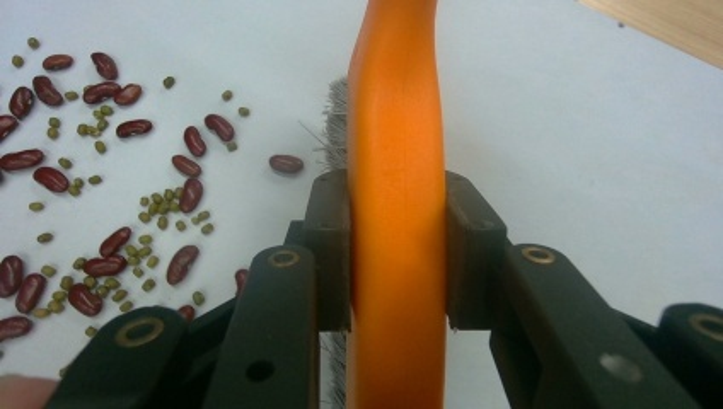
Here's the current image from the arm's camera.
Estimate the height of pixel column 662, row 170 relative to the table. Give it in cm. 0.0 centimeters
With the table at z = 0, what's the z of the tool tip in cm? 6.1 centimeters
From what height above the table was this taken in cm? 16.9 centimeters
